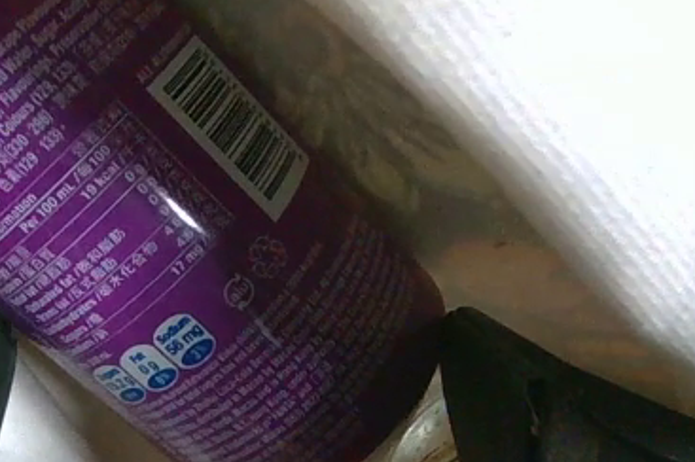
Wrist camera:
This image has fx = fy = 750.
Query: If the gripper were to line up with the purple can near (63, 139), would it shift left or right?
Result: Left.
